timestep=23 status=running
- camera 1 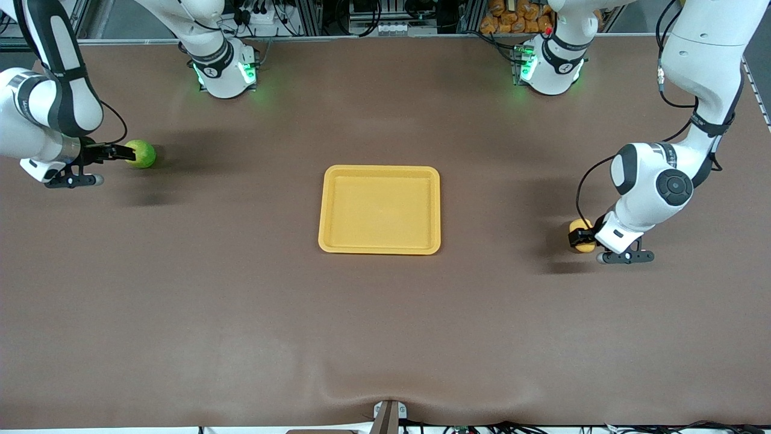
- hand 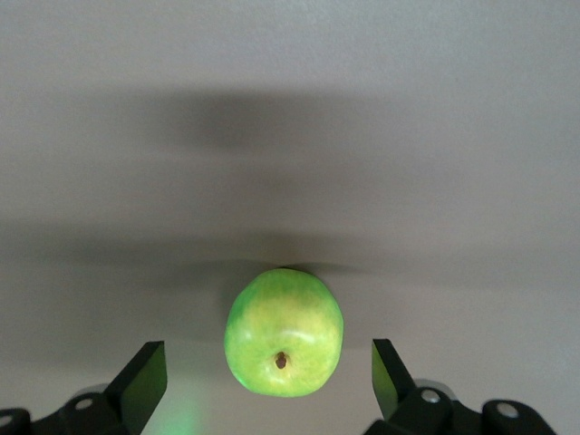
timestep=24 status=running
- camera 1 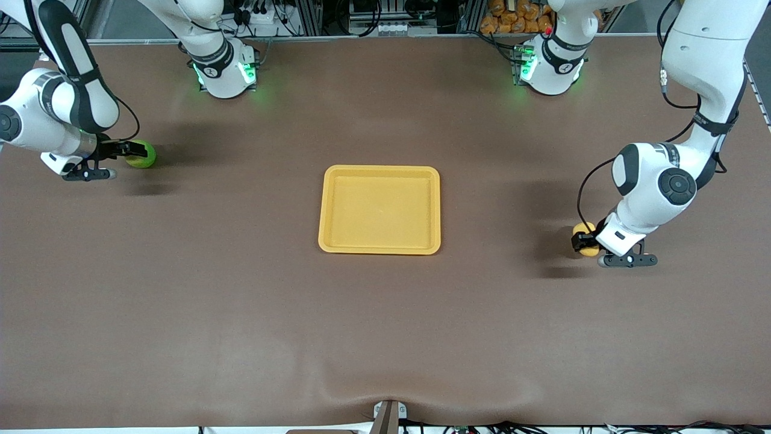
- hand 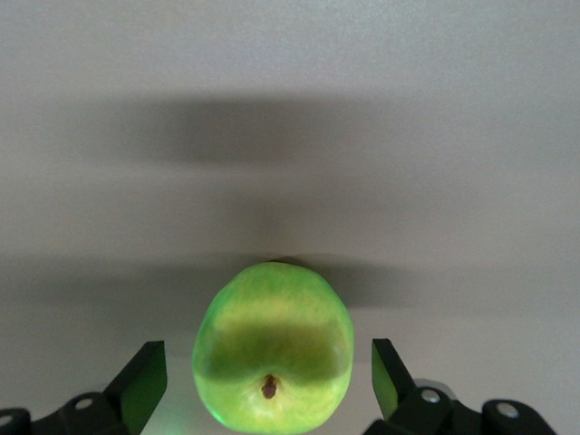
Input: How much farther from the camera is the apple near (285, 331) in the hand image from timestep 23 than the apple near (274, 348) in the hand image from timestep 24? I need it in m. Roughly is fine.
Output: 0.06 m.
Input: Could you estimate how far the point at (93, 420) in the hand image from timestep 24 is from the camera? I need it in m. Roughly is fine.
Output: Around 0.10 m.
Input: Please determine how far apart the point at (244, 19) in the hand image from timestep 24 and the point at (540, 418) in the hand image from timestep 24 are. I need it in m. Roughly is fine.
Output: Around 0.17 m.
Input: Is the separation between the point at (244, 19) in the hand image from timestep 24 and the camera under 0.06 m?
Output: No.
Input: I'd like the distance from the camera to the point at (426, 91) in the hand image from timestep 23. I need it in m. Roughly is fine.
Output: Around 0.20 m.
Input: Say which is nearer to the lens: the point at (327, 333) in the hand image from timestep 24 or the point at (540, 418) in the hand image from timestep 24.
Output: The point at (540, 418) in the hand image from timestep 24.
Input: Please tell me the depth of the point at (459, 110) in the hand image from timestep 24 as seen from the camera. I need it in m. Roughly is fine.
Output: Around 0.16 m.
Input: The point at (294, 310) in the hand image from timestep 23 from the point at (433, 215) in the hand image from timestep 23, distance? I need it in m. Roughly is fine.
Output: Around 0.11 m.
